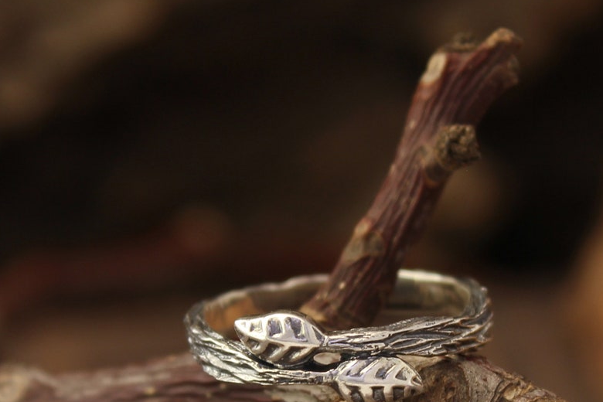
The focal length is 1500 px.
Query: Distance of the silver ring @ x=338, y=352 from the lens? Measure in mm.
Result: 97 mm
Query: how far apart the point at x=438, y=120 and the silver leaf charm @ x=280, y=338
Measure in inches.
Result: 0.7 in
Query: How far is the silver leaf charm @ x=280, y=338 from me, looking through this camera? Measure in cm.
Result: 9.7 cm
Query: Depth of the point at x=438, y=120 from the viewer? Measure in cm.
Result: 10.0 cm
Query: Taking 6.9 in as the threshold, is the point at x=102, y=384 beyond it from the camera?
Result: nope
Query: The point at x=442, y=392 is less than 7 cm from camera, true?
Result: nope
